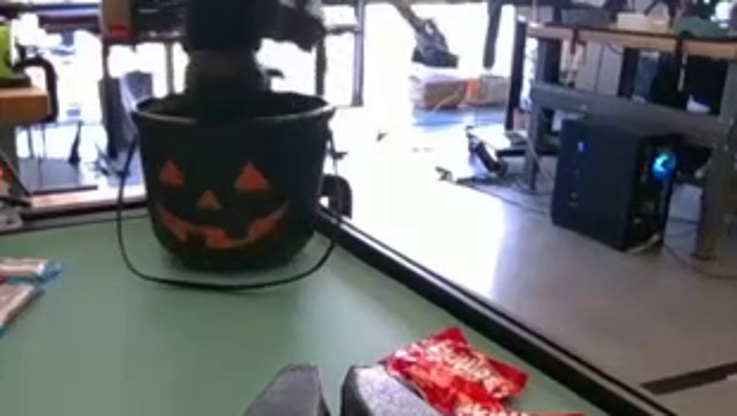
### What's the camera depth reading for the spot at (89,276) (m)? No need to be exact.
Approx. 0.6 meters

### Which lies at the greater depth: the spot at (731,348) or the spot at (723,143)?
The spot at (723,143)

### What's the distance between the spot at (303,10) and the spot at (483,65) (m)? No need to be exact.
Approx. 4.1 meters

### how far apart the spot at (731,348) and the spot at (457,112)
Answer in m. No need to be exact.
Approx. 2.4 meters

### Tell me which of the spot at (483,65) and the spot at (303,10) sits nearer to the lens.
The spot at (303,10)

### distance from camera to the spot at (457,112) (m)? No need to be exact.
Approx. 4.7 meters

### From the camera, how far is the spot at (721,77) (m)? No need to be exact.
Approx. 3.3 meters

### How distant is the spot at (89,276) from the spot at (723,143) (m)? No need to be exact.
Approx. 3.1 meters

